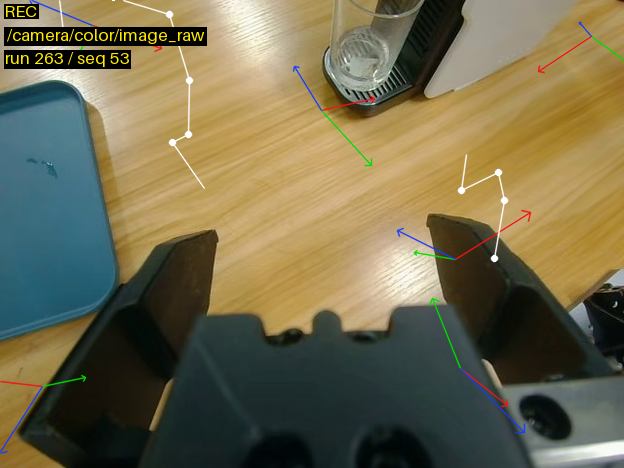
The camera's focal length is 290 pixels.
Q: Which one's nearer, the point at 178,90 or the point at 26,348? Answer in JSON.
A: {"estimate": "point at 26,348"}
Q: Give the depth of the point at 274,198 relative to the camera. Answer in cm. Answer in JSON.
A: {"estimate_cm": 29.3}
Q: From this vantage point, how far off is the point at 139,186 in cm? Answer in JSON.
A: {"estimate_cm": 28.1}
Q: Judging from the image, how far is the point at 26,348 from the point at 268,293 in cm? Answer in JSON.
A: {"estimate_cm": 21.3}
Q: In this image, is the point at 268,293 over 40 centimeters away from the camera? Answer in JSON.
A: {"estimate": false}
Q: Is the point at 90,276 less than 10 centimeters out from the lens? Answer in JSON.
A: {"estimate": false}
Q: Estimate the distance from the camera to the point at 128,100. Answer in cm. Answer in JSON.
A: {"estimate_cm": 29.7}
